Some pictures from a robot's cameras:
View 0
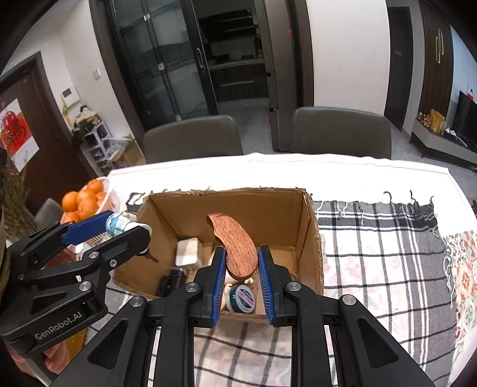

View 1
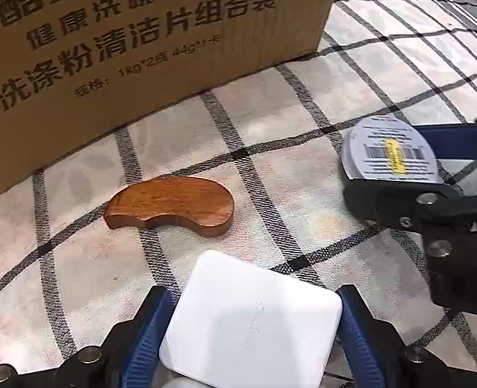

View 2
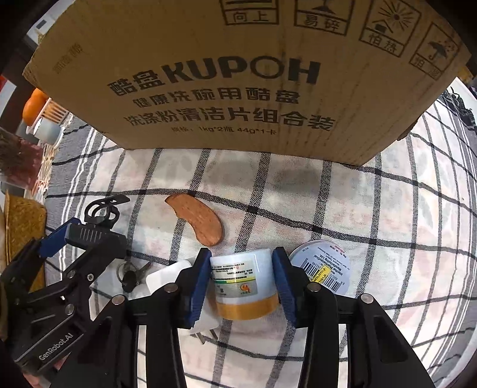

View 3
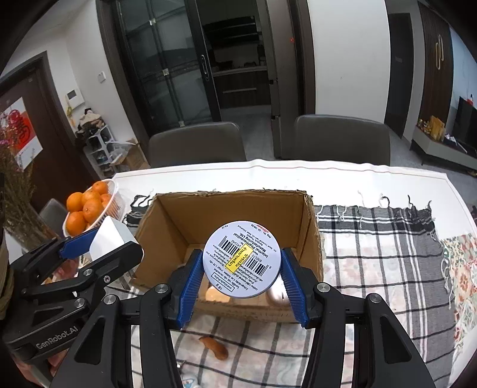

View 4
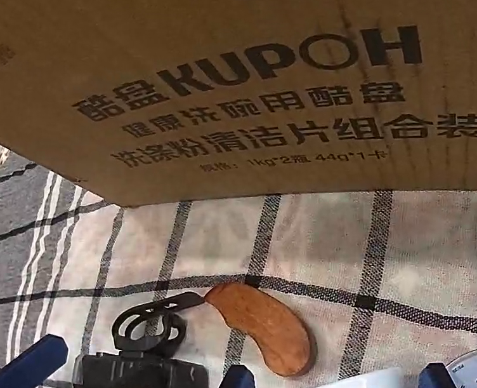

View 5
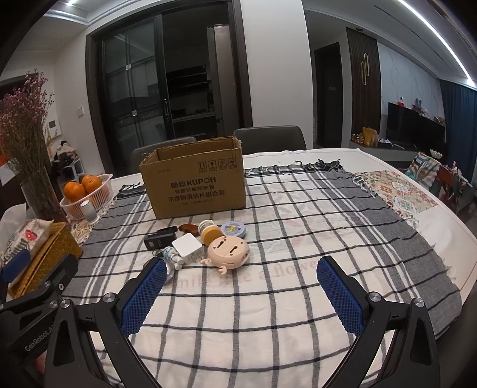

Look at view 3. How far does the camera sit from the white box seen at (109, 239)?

12.1 cm

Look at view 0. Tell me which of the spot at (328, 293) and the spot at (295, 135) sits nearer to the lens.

the spot at (328, 293)

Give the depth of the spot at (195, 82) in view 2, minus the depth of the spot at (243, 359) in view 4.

-9.1 cm

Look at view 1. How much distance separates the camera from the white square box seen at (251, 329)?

9.9 cm

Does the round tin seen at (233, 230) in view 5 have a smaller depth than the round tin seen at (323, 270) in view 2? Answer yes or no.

no

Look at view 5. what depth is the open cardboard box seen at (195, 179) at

39.0 cm

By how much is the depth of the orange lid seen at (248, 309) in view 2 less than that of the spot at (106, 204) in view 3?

34.6 cm

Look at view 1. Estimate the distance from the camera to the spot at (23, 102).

11.1 cm

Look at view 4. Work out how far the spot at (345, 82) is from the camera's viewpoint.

9.2 cm

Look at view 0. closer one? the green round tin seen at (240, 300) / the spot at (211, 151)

the green round tin seen at (240, 300)

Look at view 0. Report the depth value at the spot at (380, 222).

31.9 cm

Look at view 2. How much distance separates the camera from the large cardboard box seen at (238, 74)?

6.2 cm

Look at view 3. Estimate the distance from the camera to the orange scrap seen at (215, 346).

22.7 cm

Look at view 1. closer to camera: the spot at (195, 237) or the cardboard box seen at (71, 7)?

the cardboard box seen at (71, 7)

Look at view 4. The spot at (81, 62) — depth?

9.6 cm

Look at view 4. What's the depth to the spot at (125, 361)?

16.2 cm

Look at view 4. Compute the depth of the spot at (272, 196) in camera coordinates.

18.2 cm

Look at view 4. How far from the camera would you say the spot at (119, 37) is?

8.6 cm

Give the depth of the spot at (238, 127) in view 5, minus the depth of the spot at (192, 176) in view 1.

158.7 cm

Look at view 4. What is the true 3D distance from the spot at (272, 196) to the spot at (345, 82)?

9.5 cm

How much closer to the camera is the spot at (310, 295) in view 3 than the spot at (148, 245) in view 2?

7.4 cm

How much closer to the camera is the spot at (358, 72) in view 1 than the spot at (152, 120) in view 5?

127.7 cm

